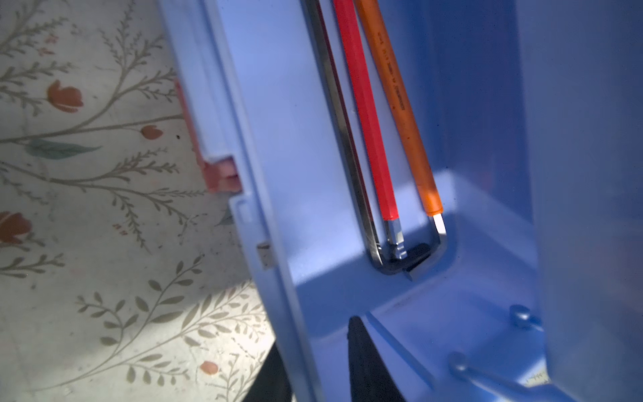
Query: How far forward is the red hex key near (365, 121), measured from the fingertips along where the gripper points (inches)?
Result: 2.6
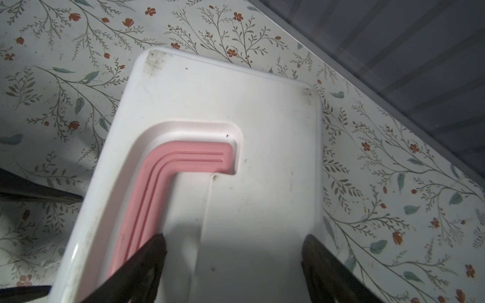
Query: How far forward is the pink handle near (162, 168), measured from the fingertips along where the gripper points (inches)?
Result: 0.9
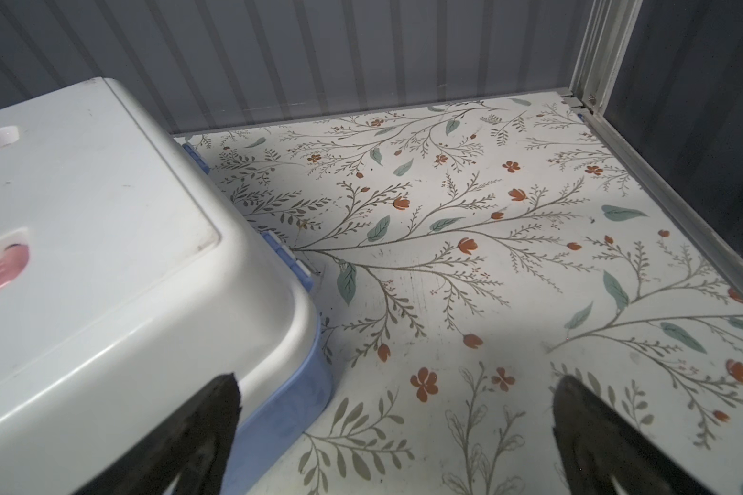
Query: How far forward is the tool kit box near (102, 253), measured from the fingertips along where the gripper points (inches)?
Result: 1.6
